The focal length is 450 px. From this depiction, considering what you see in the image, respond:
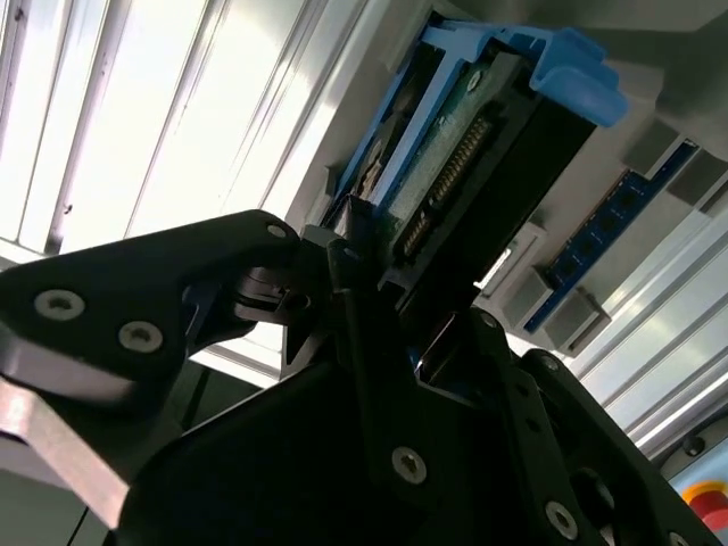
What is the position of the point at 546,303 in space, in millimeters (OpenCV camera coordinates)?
(109, 19, 265)

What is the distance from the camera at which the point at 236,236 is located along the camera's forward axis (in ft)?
0.324

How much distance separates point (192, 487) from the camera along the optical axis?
0.056 m

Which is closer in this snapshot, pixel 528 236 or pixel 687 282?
pixel 528 236

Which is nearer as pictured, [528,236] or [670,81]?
[670,81]

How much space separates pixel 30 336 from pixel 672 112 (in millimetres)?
136

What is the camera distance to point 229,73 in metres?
0.228

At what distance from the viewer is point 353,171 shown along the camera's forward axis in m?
0.212

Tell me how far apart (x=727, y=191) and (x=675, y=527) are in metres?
0.225

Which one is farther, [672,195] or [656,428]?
[656,428]

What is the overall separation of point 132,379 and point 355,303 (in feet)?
0.148

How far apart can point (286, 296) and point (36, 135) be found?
22.0cm

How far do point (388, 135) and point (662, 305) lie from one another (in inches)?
9.69

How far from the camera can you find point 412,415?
0.236 ft

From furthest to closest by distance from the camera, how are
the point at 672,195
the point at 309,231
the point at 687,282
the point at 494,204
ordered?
the point at 687,282 → the point at 672,195 → the point at 309,231 → the point at 494,204

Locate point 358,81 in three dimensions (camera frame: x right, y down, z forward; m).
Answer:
(-0.002, -0.095, 0.227)

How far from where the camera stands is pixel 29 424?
64mm

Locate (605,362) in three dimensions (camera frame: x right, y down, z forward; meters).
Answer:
(0.179, 0.067, 0.330)

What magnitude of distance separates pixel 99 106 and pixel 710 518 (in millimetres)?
491

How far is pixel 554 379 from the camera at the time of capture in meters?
0.108

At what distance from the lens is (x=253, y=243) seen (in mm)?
99

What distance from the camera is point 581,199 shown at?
0.256 metres

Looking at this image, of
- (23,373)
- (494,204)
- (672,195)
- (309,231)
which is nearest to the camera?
(23,373)
